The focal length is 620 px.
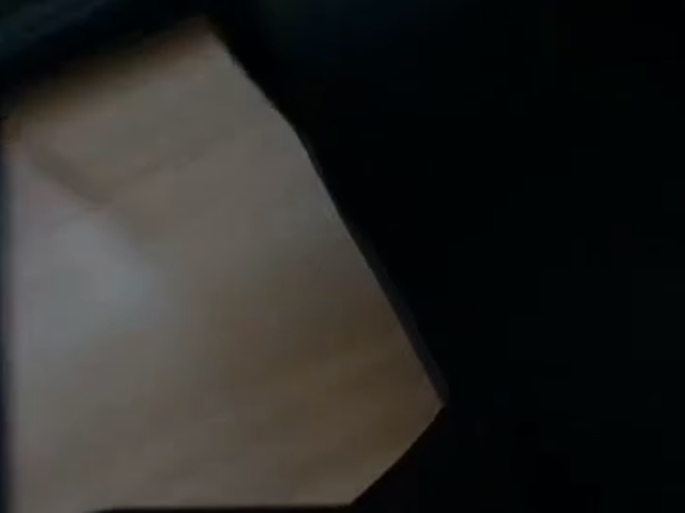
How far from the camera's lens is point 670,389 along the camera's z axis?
0.11 m

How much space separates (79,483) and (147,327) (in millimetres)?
38

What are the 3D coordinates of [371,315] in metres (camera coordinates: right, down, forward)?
(0.007, 0.013, 0.140)

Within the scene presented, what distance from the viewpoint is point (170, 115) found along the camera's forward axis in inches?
7.88

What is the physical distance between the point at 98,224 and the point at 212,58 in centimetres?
6.3

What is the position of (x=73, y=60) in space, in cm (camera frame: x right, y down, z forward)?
(-9.0, -6.7, 23.2)

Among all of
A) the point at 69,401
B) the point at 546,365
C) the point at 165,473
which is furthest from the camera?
the point at 69,401

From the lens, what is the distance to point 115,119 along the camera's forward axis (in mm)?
209

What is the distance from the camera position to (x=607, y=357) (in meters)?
0.11

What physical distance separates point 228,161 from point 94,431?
3.05 inches

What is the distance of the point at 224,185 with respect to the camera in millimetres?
178

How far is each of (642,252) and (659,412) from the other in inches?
1.35

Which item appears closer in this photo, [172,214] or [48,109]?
[172,214]

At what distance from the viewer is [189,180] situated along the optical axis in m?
0.18

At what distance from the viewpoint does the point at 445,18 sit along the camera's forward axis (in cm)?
16.7

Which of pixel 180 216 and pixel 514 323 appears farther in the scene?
pixel 180 216

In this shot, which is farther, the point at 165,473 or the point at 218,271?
the point at 218,271

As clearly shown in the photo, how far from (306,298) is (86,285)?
66 millimetres

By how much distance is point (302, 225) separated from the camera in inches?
6.33

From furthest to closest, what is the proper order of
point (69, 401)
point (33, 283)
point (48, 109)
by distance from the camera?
point (48, 109)
point (33, 283)
point (69, 401)

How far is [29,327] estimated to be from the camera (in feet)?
0.59

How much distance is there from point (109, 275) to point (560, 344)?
121 mm

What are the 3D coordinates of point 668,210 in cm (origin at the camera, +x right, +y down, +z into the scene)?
(7.0, -1.0, 12.3)
